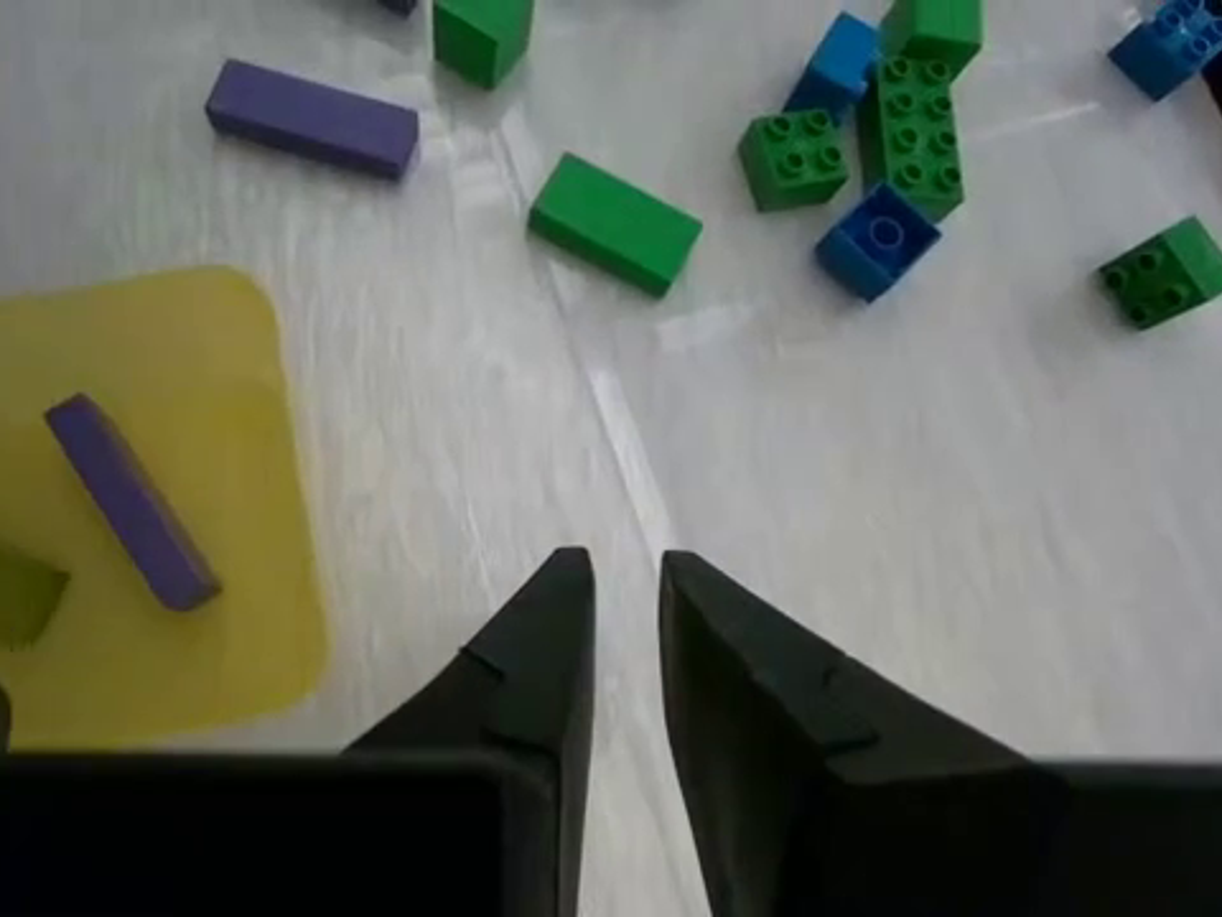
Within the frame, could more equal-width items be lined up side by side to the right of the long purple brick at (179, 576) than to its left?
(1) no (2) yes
(2) yes
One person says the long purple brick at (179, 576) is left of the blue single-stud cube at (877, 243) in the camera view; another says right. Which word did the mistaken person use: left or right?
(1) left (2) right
(2) right
